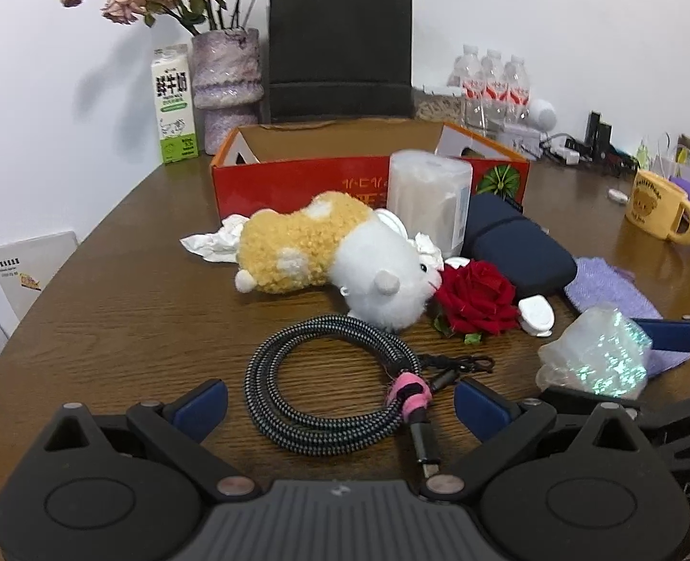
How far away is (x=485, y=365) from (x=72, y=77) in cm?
94.6

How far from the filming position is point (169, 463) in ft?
0.214

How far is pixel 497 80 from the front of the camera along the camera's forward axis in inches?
25.54

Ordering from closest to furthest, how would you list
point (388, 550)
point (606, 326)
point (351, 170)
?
1. point (388, 550)
2. point (606, 326)
3. point (351, 170)

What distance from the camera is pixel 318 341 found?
8.57 inches

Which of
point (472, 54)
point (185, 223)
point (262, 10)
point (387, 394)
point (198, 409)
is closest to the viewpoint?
point (198, 409)

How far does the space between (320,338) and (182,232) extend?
22.1cm

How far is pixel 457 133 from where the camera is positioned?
0.490 metres

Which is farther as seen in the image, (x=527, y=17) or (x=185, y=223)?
(x=527, y=17)

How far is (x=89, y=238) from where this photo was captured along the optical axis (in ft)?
1.165

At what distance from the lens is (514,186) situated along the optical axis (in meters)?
0.354

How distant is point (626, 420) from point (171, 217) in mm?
439

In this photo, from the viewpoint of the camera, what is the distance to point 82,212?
2.396 feet

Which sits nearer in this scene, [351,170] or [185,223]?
[351,170]

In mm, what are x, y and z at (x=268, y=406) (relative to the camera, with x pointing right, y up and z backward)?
(-38, -62, -167)

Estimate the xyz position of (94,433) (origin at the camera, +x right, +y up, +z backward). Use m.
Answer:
(-0.062, -0.037, -0.067)

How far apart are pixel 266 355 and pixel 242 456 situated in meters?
0.060

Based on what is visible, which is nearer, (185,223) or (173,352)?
(173,352)

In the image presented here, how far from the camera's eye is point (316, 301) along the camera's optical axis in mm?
252

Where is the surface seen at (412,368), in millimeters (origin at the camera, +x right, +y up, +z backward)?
(35, -45, -178)

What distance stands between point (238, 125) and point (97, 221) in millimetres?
484

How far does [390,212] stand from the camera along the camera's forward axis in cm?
27.8

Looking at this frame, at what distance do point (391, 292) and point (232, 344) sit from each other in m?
0.103
